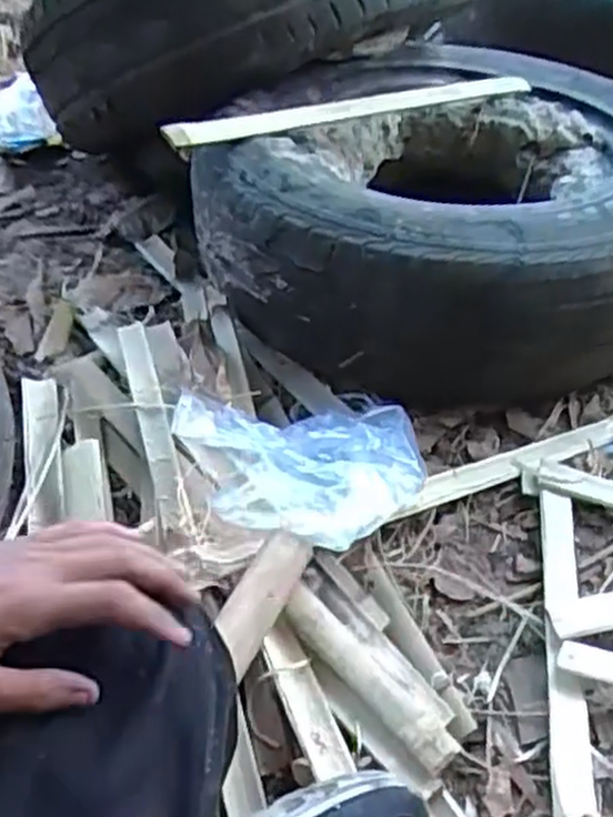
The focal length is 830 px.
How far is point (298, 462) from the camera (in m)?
0.668
